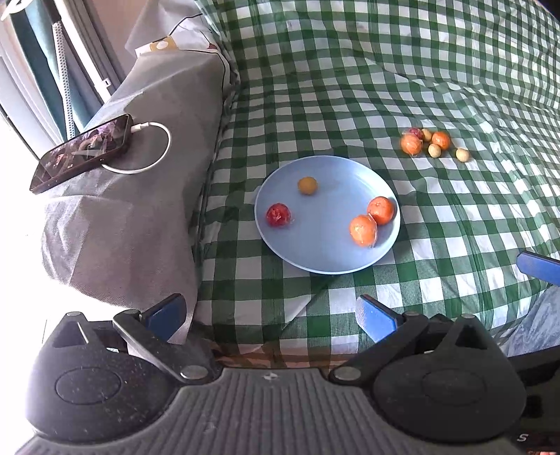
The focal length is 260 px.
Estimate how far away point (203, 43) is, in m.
0.447
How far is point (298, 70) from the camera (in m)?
0.551
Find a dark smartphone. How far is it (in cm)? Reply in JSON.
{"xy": [105, 141], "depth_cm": 24.3}
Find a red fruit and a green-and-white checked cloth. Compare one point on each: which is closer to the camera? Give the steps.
Red fruit: at (279, 215), depth ≈ 33.1 cm
Green-and-white checked cloth: at (333, 78), depth ≈ 54.2 cm
Comparison: 33.1 < 54.2
Closer to the camera: red fruit
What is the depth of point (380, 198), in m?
0.325
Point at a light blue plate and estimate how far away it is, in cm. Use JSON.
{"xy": [317, 242], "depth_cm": 33.2}
